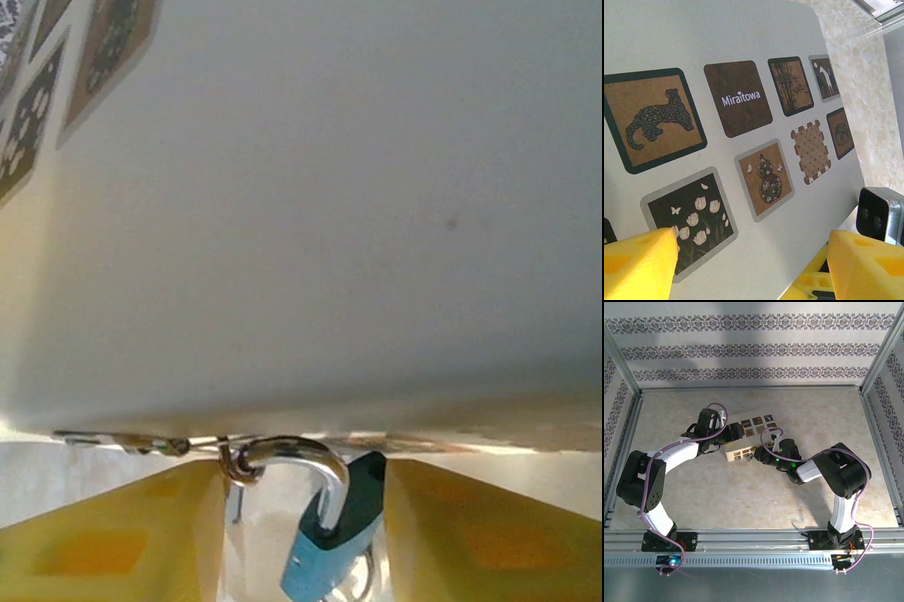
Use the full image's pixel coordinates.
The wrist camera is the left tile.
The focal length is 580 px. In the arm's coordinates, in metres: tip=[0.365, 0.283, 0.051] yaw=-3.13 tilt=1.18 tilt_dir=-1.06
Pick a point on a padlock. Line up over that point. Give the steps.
Padlock: pixel (330, 544)
Where the gripper would land: (305, 487)
Offset right in the image ~ -0.006 m, after correcting for the viewing angle (in raw pixels, the point is right of the landing spot)
Offset up in the image ~ -0.008 m
Image right, in the arm's axes = (cos(yaw), sin(yaw)) = (cos(-3.13), sin(-3.13)) = (-1.000, -0.012)
Image up, in the arm's axes = (-sin(yaw), cos(yaw)) = (0.012, -1.000)
Move = offset right * image right + offset up * image up = -0.006 * (-1.000, -0.012) + (-0.008) * (0.012, -1.000) = (0.006, 0.008) m
Target = tip + move = (0.365, 0.283) + (0.006, 0.008) = (0.371, 0.291) m
Distance to move = sqrt(0.006**2 + 0.008**2) = 0.010 m
Lined up before the move (within 0.02 m)? 0.010 < 0.02, so yes
